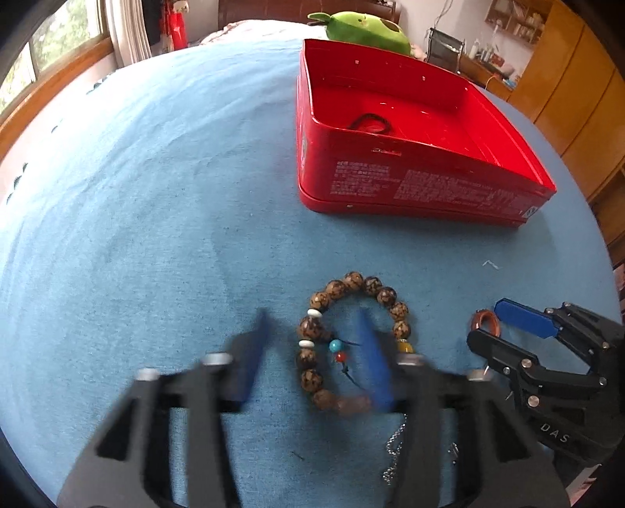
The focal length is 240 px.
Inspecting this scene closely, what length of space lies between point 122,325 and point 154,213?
0.083 m

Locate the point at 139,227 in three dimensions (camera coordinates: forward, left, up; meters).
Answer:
(0.140, 0.127, 0.021)

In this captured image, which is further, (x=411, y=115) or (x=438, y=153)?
(x=411, y=115)

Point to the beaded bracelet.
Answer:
(353, 340)

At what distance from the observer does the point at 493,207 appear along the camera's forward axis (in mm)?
161

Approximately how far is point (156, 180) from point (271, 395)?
181mm

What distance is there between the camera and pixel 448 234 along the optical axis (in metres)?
0.172

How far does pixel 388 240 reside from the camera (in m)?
0.161

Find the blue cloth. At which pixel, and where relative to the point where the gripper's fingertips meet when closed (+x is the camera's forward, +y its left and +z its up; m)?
[156,195], offset (0.024, 0.123, 0.083)

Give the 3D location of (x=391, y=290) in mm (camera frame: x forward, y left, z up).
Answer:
(136, -46, -20)

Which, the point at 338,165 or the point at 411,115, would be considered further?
the point at 411,115

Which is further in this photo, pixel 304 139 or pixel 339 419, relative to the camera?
pixel 304 139

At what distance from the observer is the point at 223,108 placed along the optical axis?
21.3 centimetres

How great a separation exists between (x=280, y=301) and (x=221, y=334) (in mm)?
38

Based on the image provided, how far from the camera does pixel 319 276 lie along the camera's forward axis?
0.466ft

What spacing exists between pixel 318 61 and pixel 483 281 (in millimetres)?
305

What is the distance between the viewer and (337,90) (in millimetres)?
257

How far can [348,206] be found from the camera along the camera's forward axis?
15.9 cm

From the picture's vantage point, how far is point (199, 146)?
0.182m
